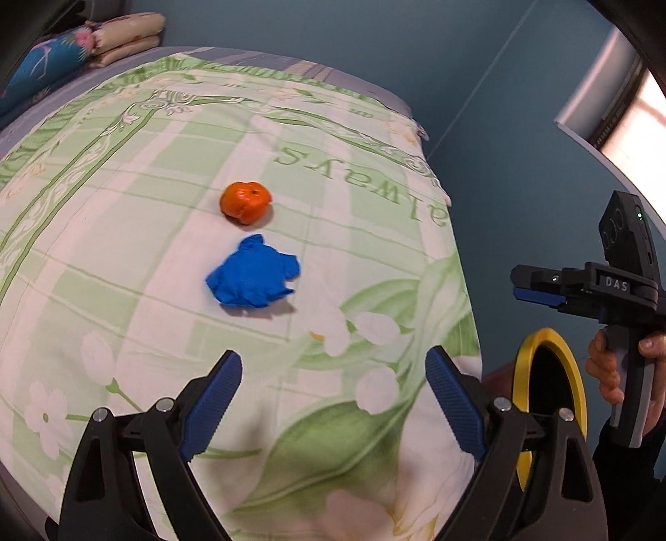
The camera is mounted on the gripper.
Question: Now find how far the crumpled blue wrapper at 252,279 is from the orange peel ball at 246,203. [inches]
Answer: 4 in.

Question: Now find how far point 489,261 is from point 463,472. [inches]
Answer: 29 in.

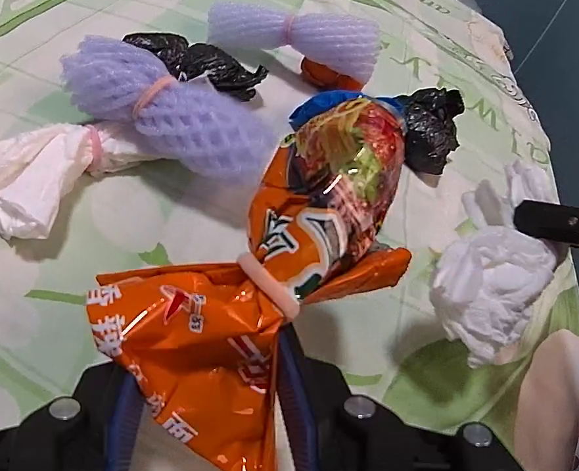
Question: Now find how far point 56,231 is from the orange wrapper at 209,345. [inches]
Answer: 5 in.

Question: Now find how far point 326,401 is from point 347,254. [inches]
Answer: 2 in.

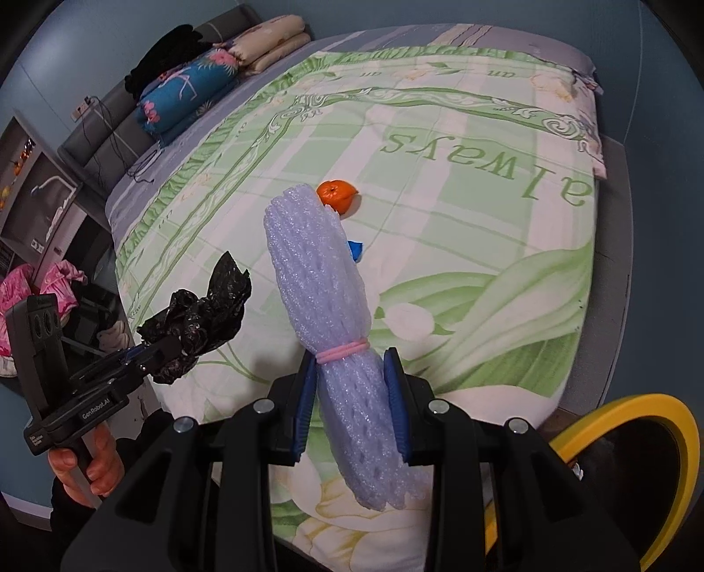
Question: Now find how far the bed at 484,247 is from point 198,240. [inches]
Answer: 20 in.

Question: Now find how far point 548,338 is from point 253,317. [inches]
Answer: 14 in.

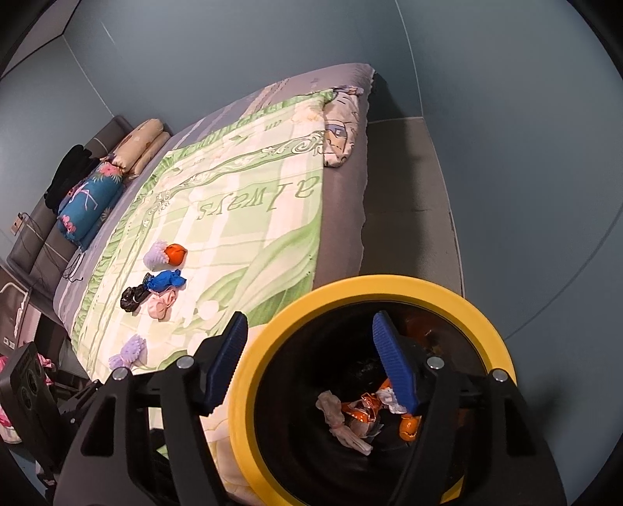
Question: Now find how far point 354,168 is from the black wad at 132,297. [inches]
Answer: 26 in.

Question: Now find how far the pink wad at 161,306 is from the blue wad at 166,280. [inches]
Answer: 2 in.

